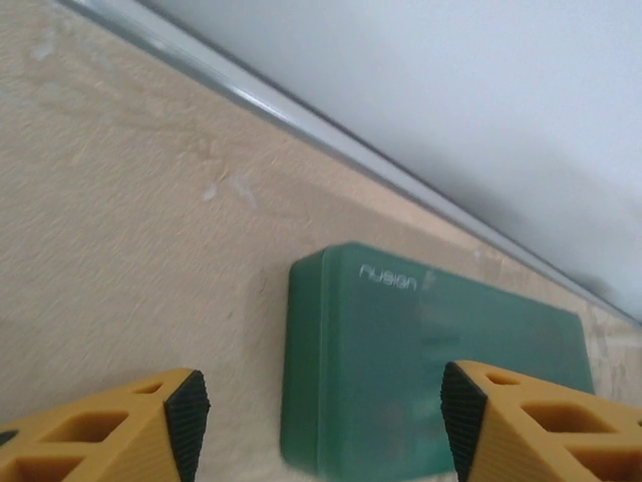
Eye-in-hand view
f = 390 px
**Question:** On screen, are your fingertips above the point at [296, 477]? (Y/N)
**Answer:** Y.

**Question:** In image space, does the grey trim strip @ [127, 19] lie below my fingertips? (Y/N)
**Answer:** N.

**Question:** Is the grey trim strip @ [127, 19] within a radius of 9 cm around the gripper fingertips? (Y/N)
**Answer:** N.

